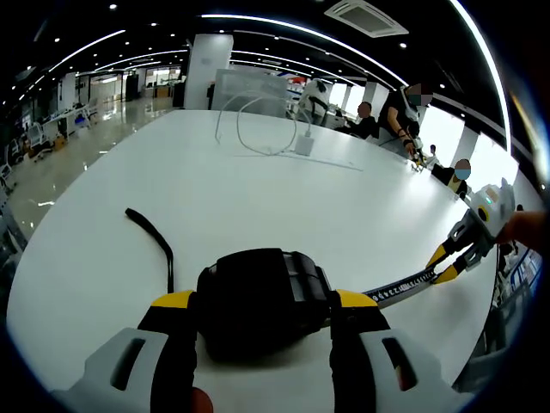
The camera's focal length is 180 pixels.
hey which is further back, the surface at [286, 129] or the surface at [302, 173]
Reply in plain English.
The surface at [286, 129] is the farther one.
How much distance separates the camera from the surface at [174, 223] (cm)? Round it. Reply in plain English.
Its depth is about 21 cm.
Verify: the surface at [173, 107] has smaller depth from the camera than the surface at [145, 286]. Write 1 for yes and 0 for no.
0
Taking 10 cm as the threshold, is the surface at [292, 206] beyond it from the camera? Write 1 for yes and 0 for no.
1
Depth to the surface at [326, 211], please. (Unit: cm) Round it. Reply in plain English.
30 cm.
Report the point-to-point distance between the surface at [302, 173] and the surface at [174, 223]. (Unit: cm) Round it. Reply in plain English.
Close to 29 cm.
What distance separates the surface at [292, 206] from the surface at [173, 107] (cm)? Round it. Reply in plain English.
I get 580 cm.
